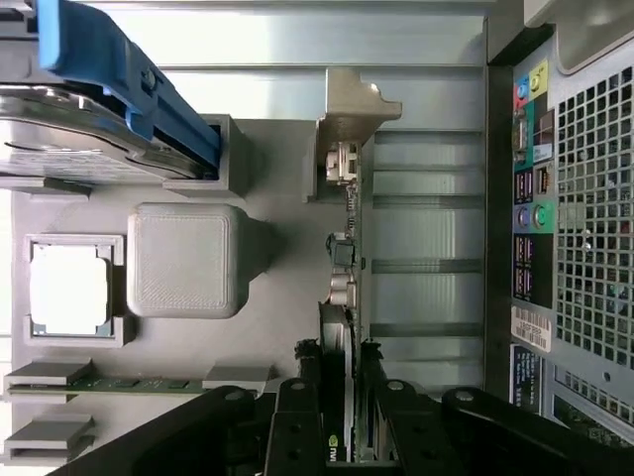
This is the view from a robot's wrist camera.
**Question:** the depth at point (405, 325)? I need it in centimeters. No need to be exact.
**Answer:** 24 centimeters.

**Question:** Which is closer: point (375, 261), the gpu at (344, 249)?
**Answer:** The gpu at (344, 249).

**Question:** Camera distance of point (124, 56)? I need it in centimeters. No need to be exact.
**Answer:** 9 centimeters.

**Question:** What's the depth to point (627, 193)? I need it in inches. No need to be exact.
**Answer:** 6 inches.

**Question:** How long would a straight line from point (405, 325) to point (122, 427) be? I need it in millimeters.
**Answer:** 186 millimeters.

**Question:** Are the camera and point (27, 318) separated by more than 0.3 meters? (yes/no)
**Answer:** No.

